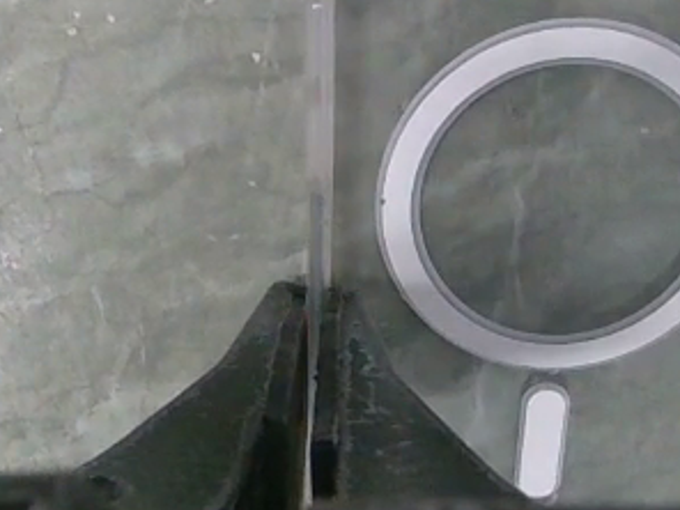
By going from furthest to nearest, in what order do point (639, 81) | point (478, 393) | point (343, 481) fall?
point (478, 393) > point (639, 81) > point (343, 481)

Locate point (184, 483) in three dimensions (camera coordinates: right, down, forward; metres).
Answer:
(-0.012, 0.018, 0.079)

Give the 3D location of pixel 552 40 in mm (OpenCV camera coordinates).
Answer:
(30, -31, 139)

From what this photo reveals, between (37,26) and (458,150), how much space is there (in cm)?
6.2

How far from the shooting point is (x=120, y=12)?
135 millimetres

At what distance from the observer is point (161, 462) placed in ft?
0.27

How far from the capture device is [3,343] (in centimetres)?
15.6

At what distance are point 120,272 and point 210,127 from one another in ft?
0.09

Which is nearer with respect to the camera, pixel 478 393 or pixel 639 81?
pixel 639 81

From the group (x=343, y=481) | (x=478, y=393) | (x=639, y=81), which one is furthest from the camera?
(x=478, y=393)

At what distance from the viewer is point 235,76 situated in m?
0.14

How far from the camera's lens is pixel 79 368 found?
15.9cm

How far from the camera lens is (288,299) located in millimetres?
136

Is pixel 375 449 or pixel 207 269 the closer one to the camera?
pixel 375 449

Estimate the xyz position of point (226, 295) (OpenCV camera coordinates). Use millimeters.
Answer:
(-17, 6, 154)

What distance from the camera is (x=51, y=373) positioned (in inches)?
6.24

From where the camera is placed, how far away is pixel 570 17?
13.8 centimetres

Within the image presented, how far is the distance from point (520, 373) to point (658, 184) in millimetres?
37

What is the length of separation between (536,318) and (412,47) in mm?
48

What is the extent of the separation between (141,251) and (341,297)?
3.3 centimetres

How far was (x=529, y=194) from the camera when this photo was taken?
0.15m
